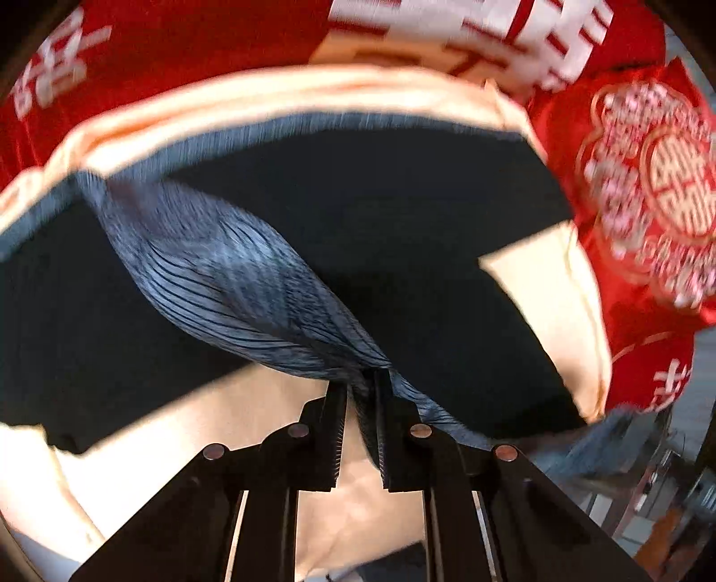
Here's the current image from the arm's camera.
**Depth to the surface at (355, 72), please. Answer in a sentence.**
The surface at (355, 72) appears at a camera distance of 21.0 cm.

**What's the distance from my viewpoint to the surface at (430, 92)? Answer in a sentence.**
The surface at (430, 92) sits 24.1 cm from the camera.

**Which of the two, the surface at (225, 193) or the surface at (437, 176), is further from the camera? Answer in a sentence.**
Checking the surface at (225, 193) against the surface at (437, 176), the farther from the camera turns out to be the surface at (437, 176).

